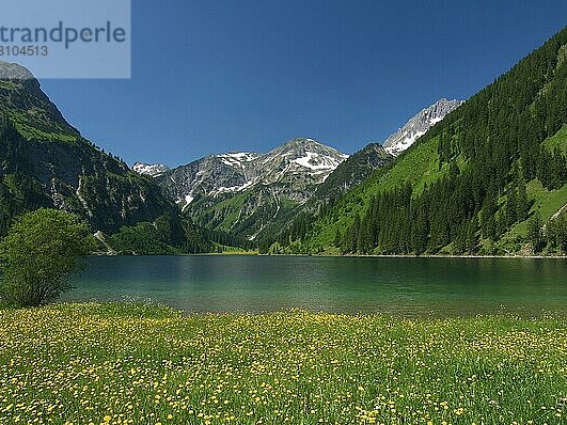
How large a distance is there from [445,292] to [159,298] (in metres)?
39.9

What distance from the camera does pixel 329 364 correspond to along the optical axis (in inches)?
568

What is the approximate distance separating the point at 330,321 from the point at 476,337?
30.1 feet

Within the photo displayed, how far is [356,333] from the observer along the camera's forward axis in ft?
73.0

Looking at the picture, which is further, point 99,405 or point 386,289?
point 386,289

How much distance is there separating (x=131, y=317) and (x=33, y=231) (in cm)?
1773

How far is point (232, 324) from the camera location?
26.2 m

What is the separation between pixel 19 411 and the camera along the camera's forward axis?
412 inches

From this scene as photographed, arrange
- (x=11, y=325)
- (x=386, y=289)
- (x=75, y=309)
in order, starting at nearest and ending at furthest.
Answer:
(x=11, y=325), (x=75, y=309), (x=386, y=289)

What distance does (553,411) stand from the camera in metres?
9.69

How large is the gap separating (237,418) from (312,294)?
51580 millimetres

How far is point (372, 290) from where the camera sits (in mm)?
62253

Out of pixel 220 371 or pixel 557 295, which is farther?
pixel 557 295

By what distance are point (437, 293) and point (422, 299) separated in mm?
8019

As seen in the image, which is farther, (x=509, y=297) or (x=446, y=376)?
(x=509, y=297)

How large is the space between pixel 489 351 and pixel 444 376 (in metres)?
4.55

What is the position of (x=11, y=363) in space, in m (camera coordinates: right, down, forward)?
(-9.46, 5.26, 14.82)

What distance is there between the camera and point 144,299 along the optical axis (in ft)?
187

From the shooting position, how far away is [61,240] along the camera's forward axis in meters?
43.4

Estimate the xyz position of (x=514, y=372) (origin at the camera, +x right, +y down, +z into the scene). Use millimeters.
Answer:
(7354, 5093, 13314)

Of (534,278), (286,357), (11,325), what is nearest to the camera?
(286,357)

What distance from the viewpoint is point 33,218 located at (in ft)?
144

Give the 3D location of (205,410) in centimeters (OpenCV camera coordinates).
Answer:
(-183, 467, 997)
